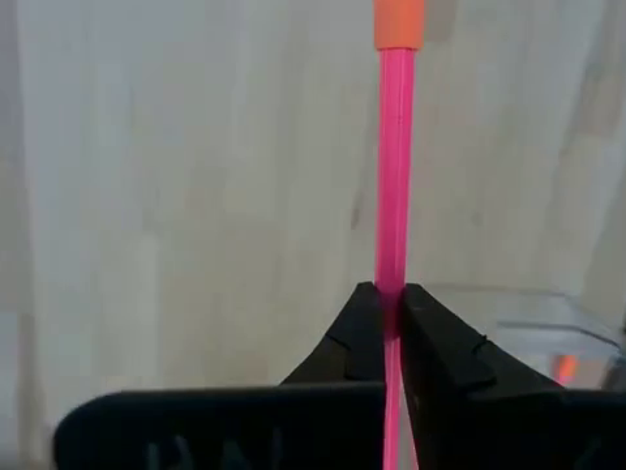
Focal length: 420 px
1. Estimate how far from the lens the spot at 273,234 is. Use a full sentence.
The camera sees the spot at 273,234 at a depth of 320mm.
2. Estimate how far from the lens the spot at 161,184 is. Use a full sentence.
The camera sees the spot at 161,184 at a depth of 316mm.
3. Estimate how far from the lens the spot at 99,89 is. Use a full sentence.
The camera sees the spot at 99,89 at a depth of 301mm.
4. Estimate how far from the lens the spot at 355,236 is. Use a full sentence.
The camera sees the spot at 355,236 at a depth of 316mm.
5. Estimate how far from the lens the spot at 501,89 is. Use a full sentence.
The camera sees the spot at 501,89 at a depth of 279mm.
